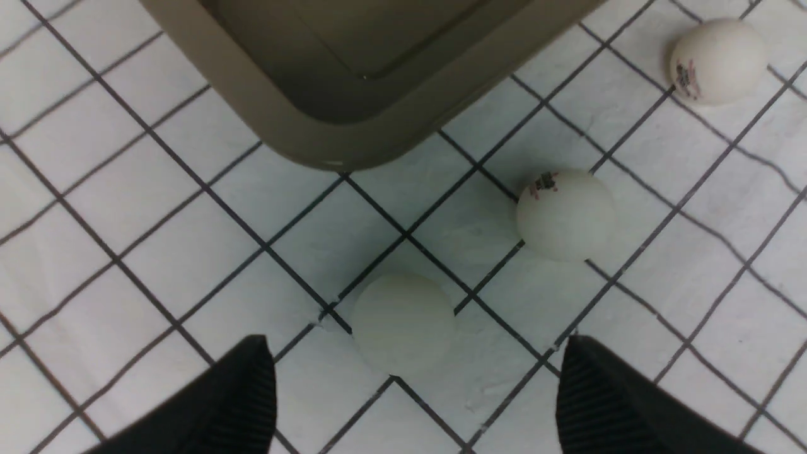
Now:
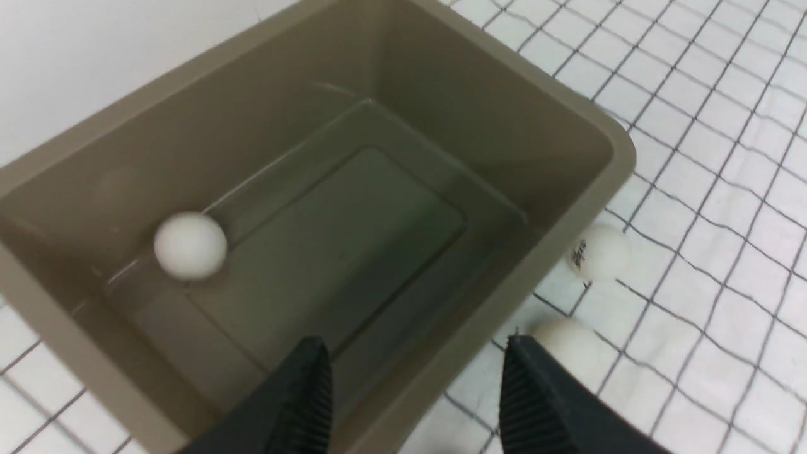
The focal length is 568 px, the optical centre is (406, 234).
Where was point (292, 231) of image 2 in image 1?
out of view
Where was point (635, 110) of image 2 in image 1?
out of view
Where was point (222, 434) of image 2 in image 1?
on the gripper
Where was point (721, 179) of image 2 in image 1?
out of view
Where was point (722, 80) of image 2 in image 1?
out of view
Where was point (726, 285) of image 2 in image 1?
out of view
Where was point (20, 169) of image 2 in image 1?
out of view
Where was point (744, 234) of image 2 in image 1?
out of view
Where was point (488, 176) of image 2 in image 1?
out of view
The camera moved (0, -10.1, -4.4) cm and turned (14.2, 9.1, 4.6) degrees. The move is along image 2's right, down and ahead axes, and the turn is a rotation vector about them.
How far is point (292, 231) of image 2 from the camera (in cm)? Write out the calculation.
Same point in image 1: out of view, so can't triangulate
Estimated depth ~ 38.1 cm
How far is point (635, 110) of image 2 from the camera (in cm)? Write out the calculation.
Same point in image 1: out of view, so can't triangulate
Estimated depth ~ 49.7 cm
